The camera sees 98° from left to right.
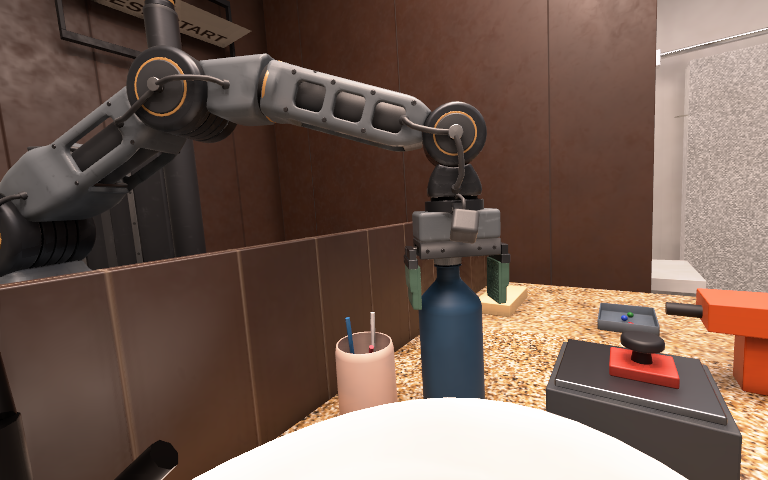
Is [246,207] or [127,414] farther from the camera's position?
[246,207]

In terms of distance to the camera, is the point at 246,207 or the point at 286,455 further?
the point at 246,207

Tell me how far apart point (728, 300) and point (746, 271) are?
2.041m

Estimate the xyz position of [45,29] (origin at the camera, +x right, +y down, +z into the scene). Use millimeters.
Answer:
(-1322, -822, 1298)

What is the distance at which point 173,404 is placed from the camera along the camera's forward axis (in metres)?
0.325

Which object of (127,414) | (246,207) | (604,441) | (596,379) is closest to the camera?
(604,441)

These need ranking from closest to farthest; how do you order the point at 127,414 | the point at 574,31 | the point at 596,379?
the point at 127,414 < the point at 596,379 < the point at 574,31

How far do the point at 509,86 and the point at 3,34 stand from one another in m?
1.853

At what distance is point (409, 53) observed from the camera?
56.13 inches

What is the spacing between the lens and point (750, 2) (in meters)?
1.853

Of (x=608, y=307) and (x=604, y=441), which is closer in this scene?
(x=604, y=441)

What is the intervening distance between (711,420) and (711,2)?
9.175 feet

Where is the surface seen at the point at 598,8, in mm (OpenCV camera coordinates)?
(671, -724, 1040)

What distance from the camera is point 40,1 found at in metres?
1.286

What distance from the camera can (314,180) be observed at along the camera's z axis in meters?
1.848

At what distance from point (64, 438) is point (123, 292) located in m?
0.116

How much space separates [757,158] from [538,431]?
241.6cm

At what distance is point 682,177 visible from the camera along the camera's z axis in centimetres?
203.4

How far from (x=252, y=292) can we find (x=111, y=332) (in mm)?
135

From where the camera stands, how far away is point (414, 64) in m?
1.419

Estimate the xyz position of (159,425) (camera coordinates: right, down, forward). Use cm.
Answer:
(-21.3, 17.6, 31.6)

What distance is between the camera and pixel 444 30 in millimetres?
1327

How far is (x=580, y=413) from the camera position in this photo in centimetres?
32.3
